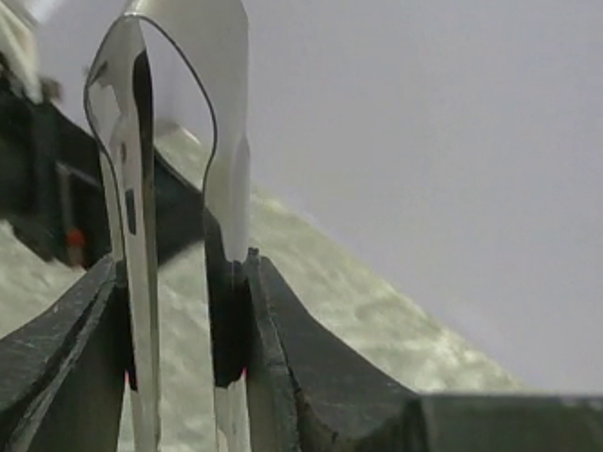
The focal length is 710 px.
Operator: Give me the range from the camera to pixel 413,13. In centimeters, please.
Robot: 60.8 cm
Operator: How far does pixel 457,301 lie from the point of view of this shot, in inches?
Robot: 27.1 in
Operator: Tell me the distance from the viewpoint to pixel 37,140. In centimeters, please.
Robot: 31.0 cm
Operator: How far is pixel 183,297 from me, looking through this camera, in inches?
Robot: 26.3 in
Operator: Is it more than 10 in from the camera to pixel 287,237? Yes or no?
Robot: yes
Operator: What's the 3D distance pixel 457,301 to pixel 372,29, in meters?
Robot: 0.262 m
